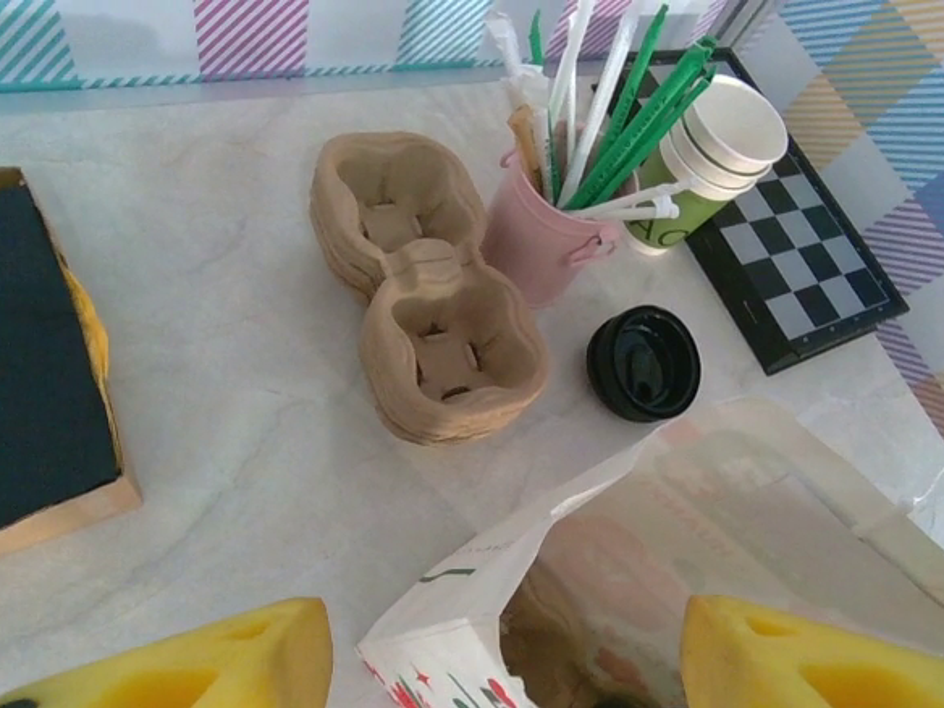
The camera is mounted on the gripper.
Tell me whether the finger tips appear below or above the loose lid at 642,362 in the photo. below
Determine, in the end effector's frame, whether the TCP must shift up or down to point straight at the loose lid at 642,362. down
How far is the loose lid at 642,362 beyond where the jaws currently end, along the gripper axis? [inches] about 15.6 in
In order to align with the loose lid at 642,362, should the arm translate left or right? right
